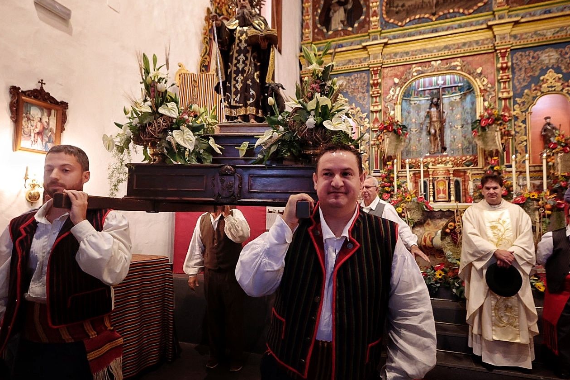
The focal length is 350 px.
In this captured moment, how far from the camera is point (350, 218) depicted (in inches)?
65.0

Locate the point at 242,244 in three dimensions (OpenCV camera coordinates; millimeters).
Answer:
(-499, 636, 4015)

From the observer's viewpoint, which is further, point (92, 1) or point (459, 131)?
point (459, 131)

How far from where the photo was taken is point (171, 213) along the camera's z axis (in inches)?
225

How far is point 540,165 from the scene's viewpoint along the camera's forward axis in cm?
909

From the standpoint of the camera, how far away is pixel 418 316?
151cm

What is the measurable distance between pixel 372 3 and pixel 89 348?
39.9 ft

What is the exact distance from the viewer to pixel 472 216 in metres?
4.25

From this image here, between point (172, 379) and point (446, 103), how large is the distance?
10.1m

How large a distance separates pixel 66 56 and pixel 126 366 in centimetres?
321

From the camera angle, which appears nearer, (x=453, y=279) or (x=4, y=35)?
(x=4, y=35)

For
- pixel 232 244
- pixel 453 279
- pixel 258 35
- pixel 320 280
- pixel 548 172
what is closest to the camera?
pixel 320 280

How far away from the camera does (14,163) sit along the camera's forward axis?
309cm

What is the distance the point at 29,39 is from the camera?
325cm

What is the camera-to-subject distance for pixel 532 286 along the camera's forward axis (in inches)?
188

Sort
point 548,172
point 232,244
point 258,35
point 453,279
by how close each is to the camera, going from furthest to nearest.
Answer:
point 548,172 > point 453,279 > point 232,244 > point 258,35

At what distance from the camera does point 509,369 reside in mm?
3736

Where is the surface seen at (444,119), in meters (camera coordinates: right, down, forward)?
(4.60, -2.04, 10.23)

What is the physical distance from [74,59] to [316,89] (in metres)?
3.19

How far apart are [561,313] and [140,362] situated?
4227 millimetres

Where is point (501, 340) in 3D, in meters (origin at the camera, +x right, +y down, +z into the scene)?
(2.31, 1.61, 3.78)

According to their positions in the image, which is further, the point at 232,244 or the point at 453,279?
the point at 453,279

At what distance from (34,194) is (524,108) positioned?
1103cm
